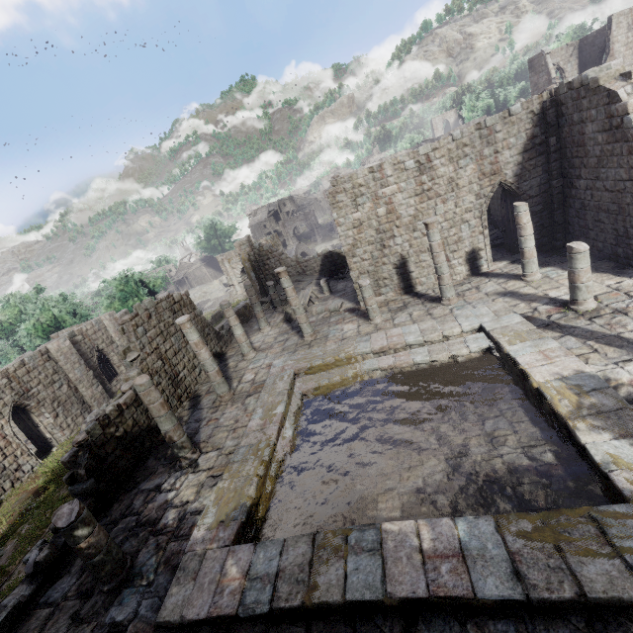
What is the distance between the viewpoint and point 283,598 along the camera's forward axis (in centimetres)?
554

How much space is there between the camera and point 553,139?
13.8m

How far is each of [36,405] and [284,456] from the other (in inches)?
759

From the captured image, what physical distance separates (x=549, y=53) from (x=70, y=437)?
2030 inches

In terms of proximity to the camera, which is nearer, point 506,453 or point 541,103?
point 506,453

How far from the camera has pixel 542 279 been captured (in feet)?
44.1

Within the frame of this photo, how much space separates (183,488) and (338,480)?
16.4 ft

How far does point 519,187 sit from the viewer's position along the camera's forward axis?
14.9 meters

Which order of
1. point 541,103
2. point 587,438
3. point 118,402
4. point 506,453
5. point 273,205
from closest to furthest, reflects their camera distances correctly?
point 587,438
point 506,453
point 118,402
point 541,103
point 273,205

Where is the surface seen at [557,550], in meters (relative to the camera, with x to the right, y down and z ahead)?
(3.66, 3.55, 4.80)

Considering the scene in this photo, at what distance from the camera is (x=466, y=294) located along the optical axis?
48.9ft

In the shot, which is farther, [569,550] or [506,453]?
[506,453]

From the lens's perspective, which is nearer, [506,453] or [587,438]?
[587,438]

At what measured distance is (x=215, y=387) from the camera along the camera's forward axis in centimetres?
1353

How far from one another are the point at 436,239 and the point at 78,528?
1459 centimetres

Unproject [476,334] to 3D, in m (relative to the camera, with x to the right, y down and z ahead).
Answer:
(5.91, 0.68, 11.72)

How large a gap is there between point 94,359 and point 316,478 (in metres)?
23.2

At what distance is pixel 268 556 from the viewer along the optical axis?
6.38 meters

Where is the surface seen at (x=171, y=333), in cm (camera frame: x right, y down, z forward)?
(-707, 85, 1545)

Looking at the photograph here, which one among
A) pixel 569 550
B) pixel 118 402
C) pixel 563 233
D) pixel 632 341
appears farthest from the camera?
pixel 563 233

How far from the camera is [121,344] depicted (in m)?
26.7

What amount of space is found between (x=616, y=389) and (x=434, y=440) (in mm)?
4269

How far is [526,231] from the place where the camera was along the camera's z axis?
1292 cm
